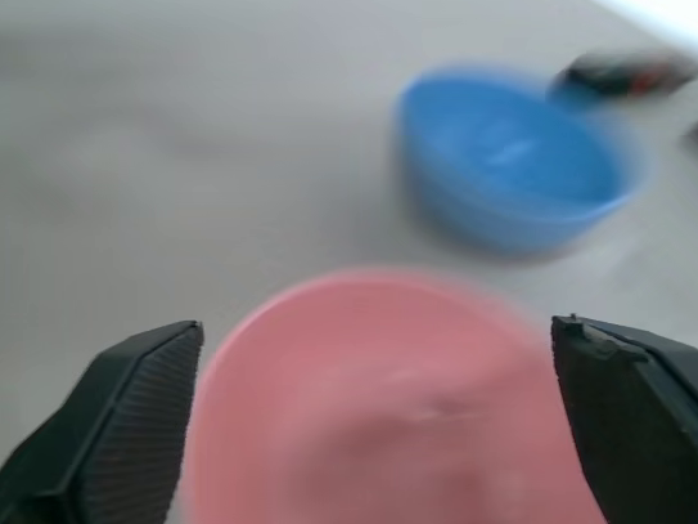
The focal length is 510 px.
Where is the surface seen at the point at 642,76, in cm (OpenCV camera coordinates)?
(24.2, -15.3, 42.9)

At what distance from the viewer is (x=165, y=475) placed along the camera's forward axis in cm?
7.7

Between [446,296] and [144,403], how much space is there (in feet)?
0.455

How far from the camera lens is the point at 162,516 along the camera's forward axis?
7.6cm

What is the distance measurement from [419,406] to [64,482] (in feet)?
0.559

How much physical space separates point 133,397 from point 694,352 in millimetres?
80

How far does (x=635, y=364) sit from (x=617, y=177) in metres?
0.268

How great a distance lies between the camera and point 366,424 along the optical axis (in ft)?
0.668

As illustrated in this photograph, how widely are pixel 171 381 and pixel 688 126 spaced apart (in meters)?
0.514

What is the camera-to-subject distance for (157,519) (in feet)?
0.242

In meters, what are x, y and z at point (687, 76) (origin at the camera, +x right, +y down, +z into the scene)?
(0.294, -0.161, 0.452)

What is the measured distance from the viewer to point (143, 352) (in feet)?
0.249

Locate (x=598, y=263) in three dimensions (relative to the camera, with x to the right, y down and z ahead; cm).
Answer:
(14.9, 0.1, 30.6)

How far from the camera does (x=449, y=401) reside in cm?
21.1

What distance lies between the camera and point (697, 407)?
6.5cm

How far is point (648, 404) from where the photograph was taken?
0.069m

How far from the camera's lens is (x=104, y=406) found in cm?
6.4
